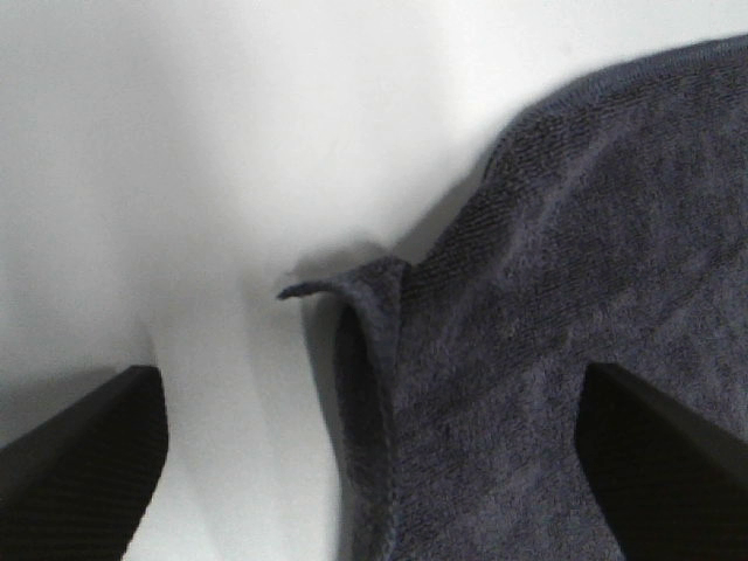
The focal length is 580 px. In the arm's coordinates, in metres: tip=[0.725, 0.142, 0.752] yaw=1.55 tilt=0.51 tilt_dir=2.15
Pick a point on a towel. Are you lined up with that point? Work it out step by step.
Towel: at (375, 304)
Going straight down, the gripper lands at: (329, 375)
Offset right in the image ~ 0.006 m
Offset up in the image ~ 0.019 m
Image right, in the arm's axes = (cos(yaw), sin(yaw)) = (cos(1.55), sin(1.55)) = (0.021, 1.000)
Image up, in the arm's axes = (-sin(yaw), cos(yaw)) = (-1.000, 0.021)
Move = offset right * image right + offset up * image up = 0.006 * (0.021, 1.000) + 0.019 * (-1.000, 0.021) = (-0.019, 0.006) m
Goal = tip + move = (0.725, 0.142) + (-0.019, 0.006) = (0.706, 0.148) m
Distance to move = sqrt((-0.019)**2 + 0.006**2) = 0.01992 m
Lined up (within 0.02 m)? 0.01992 < 0.02, so yes
